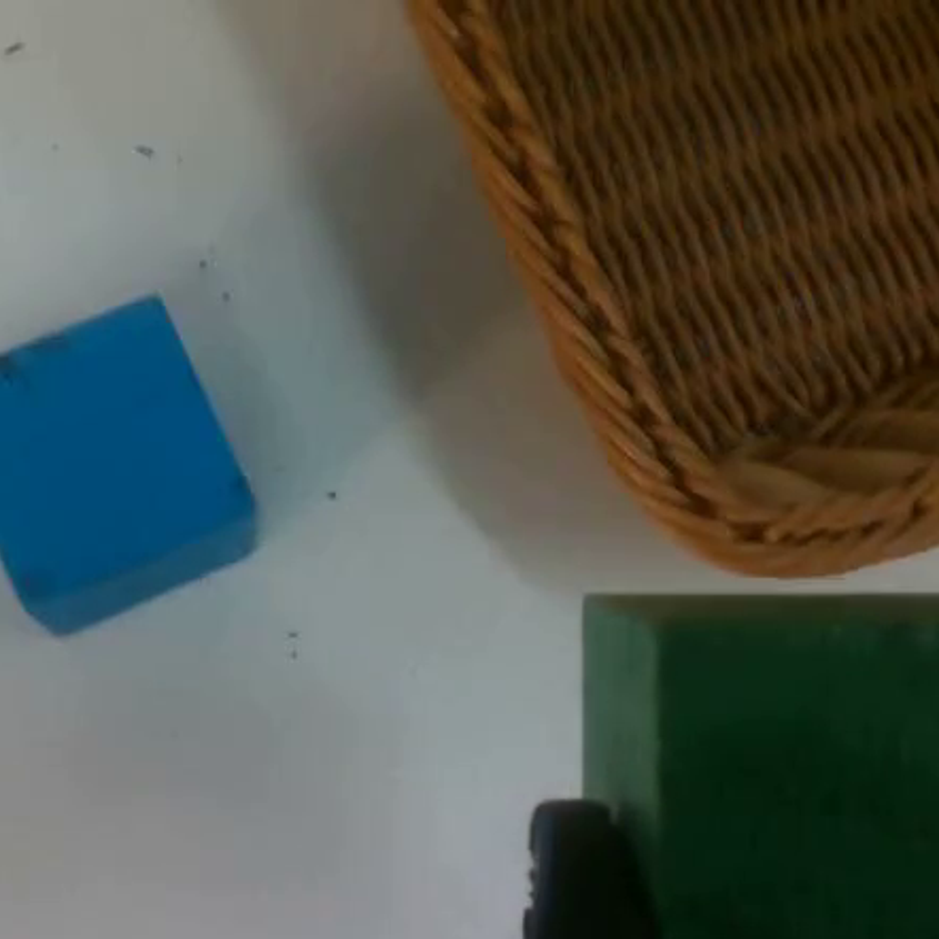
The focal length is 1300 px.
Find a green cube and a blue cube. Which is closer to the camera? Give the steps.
Green cube: pixel (818, 789), depth ≈ 9.5 cm
Blue cube: pixel (92, 464), depth ≈ 25.7 cm
Compare the depths: 9.5 < 25.7
Closer: green cube
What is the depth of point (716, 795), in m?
0.096
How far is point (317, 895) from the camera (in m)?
0.294
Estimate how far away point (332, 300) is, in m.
0.320
